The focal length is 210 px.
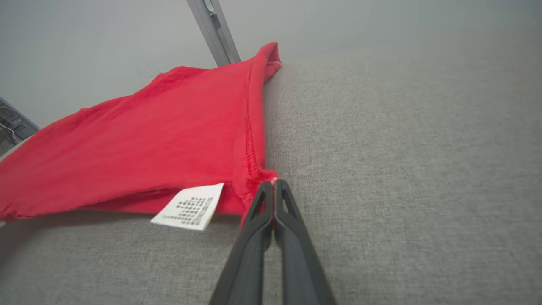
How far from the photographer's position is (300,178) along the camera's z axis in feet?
0.480

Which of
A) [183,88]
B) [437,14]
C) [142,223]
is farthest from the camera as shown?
[437,14]

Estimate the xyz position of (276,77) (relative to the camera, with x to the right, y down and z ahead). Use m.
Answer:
(0.007, -0.122, 0.277)

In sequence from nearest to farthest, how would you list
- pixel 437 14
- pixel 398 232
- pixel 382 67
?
pixel 398 232
pixel 382 67
pixel 437 14

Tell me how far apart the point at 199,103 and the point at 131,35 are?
53.4 cm

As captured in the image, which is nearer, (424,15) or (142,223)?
(142,223)

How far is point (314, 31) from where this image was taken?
511 millimetres

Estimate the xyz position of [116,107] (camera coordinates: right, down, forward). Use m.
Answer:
(-0.227, -0.092, 0.301)

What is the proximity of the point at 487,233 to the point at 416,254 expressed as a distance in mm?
37

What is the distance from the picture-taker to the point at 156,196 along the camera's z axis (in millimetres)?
158

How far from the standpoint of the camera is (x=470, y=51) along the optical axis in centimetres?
20.8

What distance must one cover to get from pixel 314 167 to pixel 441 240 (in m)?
0.082

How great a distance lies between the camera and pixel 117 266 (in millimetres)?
141

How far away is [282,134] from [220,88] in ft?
0.424

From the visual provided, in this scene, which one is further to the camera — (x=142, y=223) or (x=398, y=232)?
(x=142, y=223)

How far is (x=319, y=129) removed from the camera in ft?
0.581

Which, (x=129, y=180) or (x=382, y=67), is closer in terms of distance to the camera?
(x=129, y=180)

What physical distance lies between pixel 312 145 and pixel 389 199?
0.224ft

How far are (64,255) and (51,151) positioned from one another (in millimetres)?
191

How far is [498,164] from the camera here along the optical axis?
0.119 m

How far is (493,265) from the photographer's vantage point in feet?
0.294

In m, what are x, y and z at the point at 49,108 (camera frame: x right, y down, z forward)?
(-0.943, -0.261, 0.847)

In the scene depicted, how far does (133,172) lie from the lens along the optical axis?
185mm
